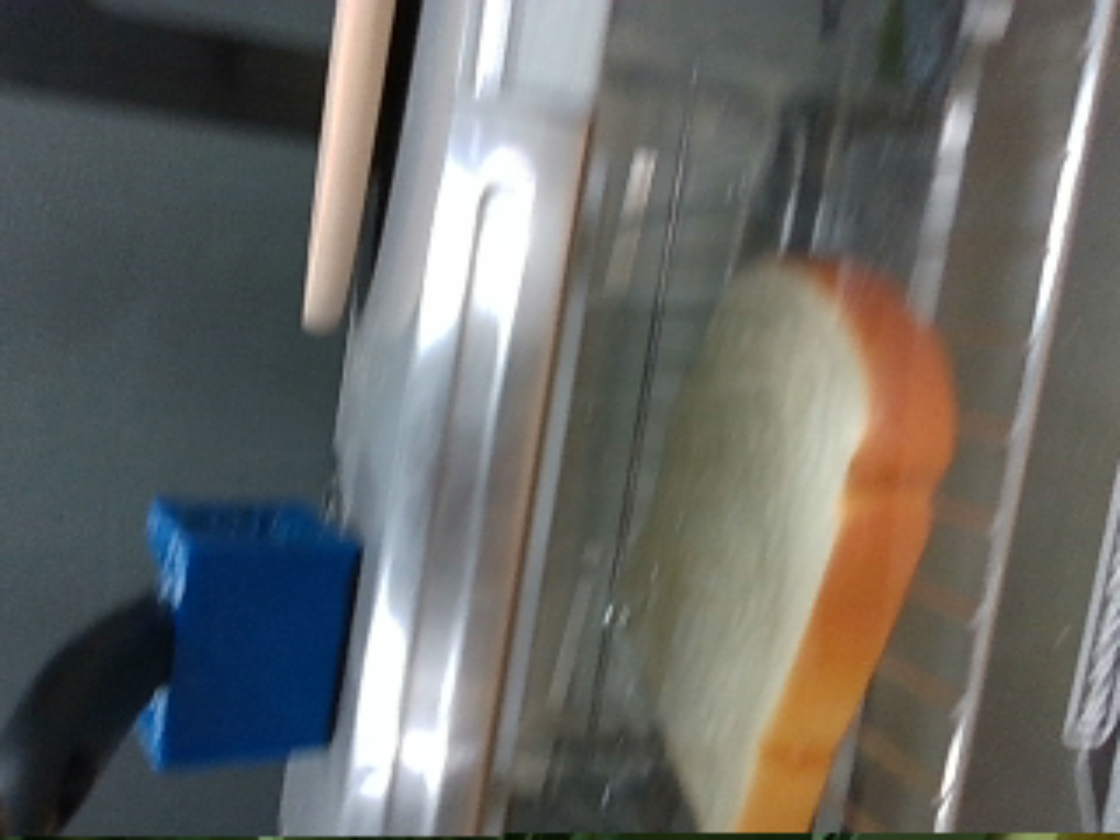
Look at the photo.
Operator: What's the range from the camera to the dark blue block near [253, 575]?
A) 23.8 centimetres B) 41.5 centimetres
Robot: A) 23.8 centimetres
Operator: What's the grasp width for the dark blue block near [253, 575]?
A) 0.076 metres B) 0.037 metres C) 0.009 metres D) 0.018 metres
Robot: B) 0.037 metres
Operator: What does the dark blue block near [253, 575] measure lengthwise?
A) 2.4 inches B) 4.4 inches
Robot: A) 2.4 inches
